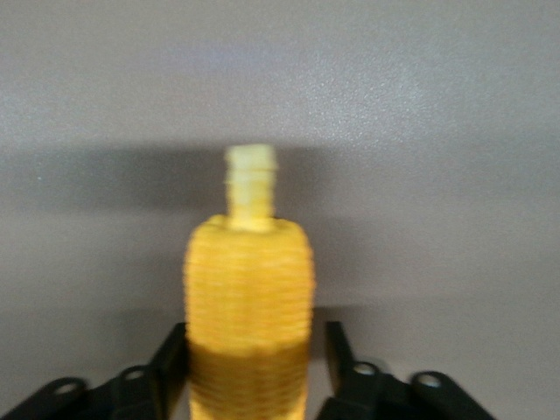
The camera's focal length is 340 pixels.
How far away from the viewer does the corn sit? about 11.9 centimetres
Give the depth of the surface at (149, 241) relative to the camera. about 15.1 centimetres
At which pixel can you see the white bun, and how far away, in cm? The camera can't see the white bun from here.
